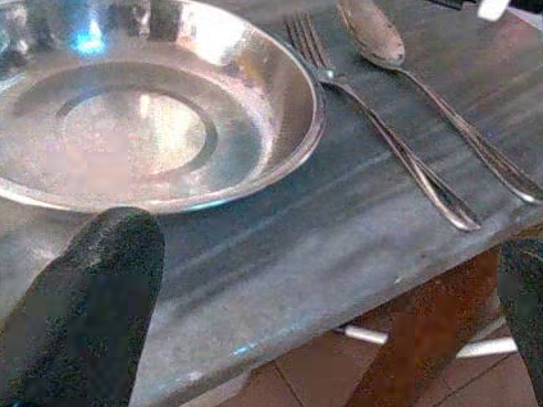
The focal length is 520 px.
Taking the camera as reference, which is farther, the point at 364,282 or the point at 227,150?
the point at 227,150

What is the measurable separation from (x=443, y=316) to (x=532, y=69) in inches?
10.29

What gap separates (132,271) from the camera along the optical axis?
85mm

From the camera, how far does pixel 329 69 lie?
0.288 m

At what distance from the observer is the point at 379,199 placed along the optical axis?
0.740 ft

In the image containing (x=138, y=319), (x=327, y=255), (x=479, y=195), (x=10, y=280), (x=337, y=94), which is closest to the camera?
(x=138, y=319)

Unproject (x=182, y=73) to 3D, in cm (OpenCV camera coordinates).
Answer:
(-4.3, -6.4, 25.7)

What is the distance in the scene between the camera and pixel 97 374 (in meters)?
0.071

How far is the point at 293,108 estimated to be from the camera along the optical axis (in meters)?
0.242

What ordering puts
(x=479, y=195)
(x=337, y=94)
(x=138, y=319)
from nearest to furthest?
(x=138, y=319) → (x=479, y=195) → (x=337, y=94)

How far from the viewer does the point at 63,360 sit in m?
0.062

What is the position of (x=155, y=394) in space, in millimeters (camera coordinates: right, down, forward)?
(-34, 56, 152)

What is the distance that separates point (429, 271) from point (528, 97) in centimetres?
17.5

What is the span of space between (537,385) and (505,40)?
35.3 cm

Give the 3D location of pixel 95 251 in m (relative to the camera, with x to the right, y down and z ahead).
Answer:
(-0.026, 0.007, 0.079)

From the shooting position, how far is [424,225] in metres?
0.218

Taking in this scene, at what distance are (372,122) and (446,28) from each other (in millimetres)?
154

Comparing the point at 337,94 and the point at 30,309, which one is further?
the point at 337,94

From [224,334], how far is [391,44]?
0.735 ft

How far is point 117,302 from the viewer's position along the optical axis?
0.078 metres

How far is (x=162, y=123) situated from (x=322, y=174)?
75 millimetres

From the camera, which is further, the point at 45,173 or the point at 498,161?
the point at 498,161

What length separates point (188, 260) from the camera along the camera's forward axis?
0.186 m
